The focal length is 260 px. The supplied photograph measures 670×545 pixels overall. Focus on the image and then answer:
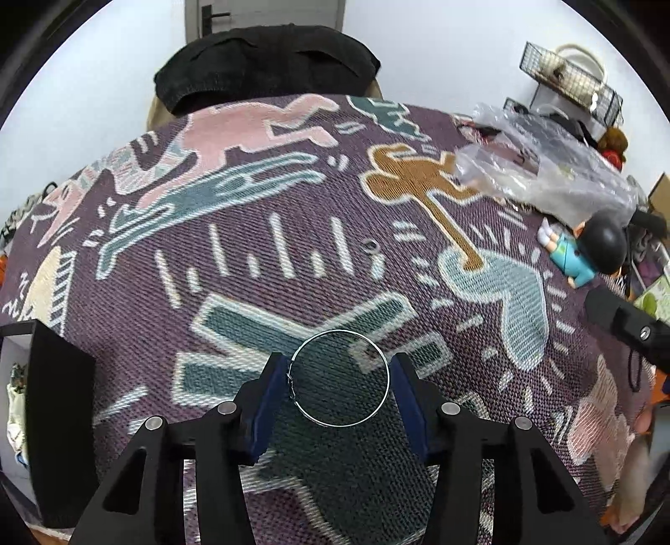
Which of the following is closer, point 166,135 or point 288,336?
point 288,336

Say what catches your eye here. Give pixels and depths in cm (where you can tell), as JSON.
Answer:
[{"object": "small ring", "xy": [369, 247]}, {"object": "woven blanket", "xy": [251, 201], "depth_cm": 19.5}, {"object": "doll", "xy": [586, 251]}, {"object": "thin silver hoop", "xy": [340, 377]}, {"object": "black box", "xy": [58, 419]}, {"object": "crumpled plastic bag", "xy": [544, 167]}]

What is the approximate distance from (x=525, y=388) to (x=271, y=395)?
158 mm

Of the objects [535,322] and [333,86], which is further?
[333,86]

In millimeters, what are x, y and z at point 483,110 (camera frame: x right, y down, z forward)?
(195, -242, 240)

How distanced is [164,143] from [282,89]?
0.281 m

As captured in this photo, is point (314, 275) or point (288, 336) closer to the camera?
point (288, 336)

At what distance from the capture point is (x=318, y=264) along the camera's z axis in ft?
0.547

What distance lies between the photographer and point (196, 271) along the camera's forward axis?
0.512 feet

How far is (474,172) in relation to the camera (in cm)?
21.3

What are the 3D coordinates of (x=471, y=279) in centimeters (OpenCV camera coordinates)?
(10.0, -0.9, 17.3)

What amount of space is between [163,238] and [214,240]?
4.9cm

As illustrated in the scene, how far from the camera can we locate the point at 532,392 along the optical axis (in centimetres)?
12.8

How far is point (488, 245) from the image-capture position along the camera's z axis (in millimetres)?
196

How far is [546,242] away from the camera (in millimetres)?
203

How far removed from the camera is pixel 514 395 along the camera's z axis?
0.127 meters

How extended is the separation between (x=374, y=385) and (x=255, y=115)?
32.3 centimetres

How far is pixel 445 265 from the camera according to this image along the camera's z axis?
0.178 metres
